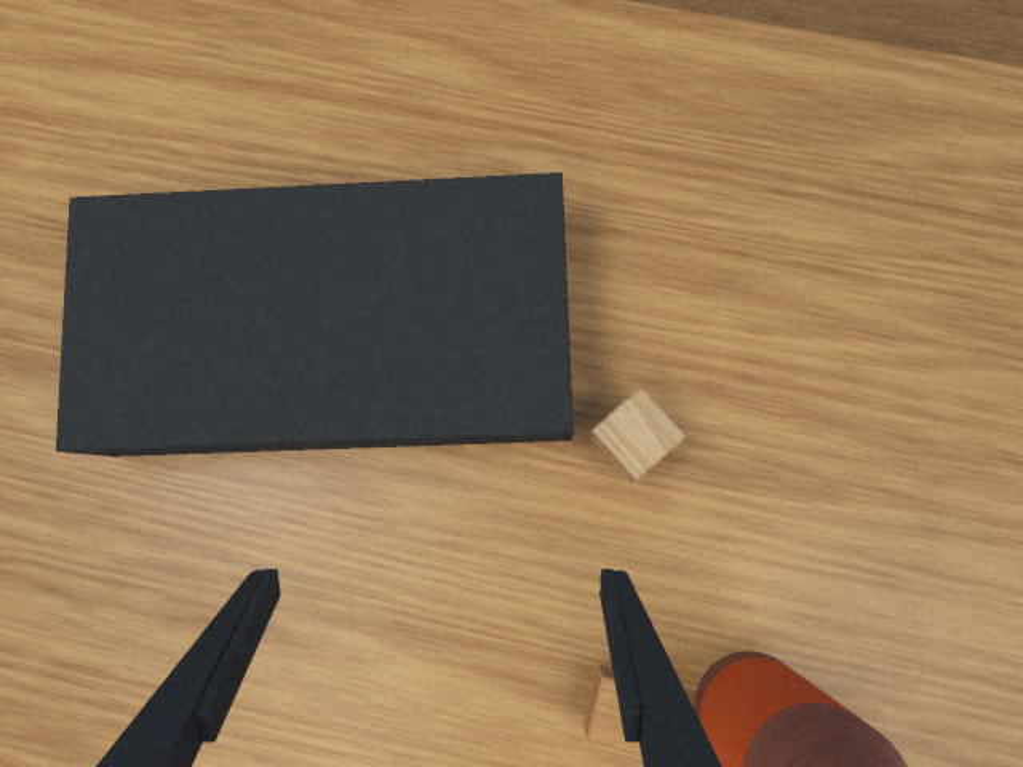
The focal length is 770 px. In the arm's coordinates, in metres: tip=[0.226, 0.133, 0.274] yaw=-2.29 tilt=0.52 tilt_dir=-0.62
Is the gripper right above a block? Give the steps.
Block: at (606, 715)
Spot straight below the gripper: (513, 525)
Error right in the picture ≈ 0.040 m
Error up in the picture ≈ -0.076 m
Picture right, in the arm's axes = (cos(yaw), sin(yaw)) = (cos(-2.29), sin(-2.29)) = (-0.659, -0.752)
Picture up, in the arm's axes = (-sin(yaw), cos(yaw)) = (0.752, -0.659)
Move = error right * picture right + error up * picture up = 0.040 * (-0.659, -0.752) + (-0.076) * (0.752, -0.659) = (-0.084, 0.020) m
Goal = tip + move = (0.226, 0.133) + (-0.084, 0.020) = (0.142, 0.153) m
Distance to move = sqrt((-0.084)^2 + 0.020^2) = 0.086 m
Lined up (within 0.02 m)? 0.086 >= 0.02, so no
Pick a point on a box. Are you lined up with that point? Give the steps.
Box: at (317, 318)
Spot straight below the gripper: (513, 525)
Error right in the picture ≈ -0.082 m
Error up in the picture ≈ 0.088 m
Picture right, in the arm's axes = (cos(yaw), sin(yaw)) = (cos(-2.29), sin(-2.29)) = (-0.659, -0.752)
Picture up, in the arm's axes = (-sin(yaw), cos(yaw)) = (0.752, -0.659)
Move = error right * picture right + error up * picture up = -0.082 * (-0.659, -0.752) + 0.088 * (0.752, -0.659) = (0.120, 0.004) m
Goal = tip + move = (0.226, 0.133) + (0.120, 0.004) = (0.346, 0.137) m
Distance to move = sqrt(0.120^2 + 0.004^2) = 0.120 m
Lined up (within 0.02 m)? 0.120 >= 0.02, so no
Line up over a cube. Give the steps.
Cube: at (636, 435)
Spot straight below the gripper: (513, 525)
Error right in the picture ≈ 0.054 m
Error up in the picture ≈ 0.040 m
Picture right, in the arm's axes = (cos(yaw), sin(yaw)) = (cos(-2.29), sin(-2.29)) = (-0.659, -0.752)
Picture up, in the arm's axes = (-sin(yaw), cos(yaw)) = (0.752, -0.659)
Move = error right * picture right + error up * picture up = 0.054 * (-0.659, -0.752) + 0.040 * (0.752, -0.659) = (-0.006, -0.067) m
Goal = tip + move = (0.226, 0.133) + (-0.006, -0.067) = (0.220, 0.066) m
Distance to move = sqrt((-0.006)^2 + (-0.067)^2) = 0.067 m
Lined up before moving (within 0.02 m)? 0.067 >= 0.02, so no
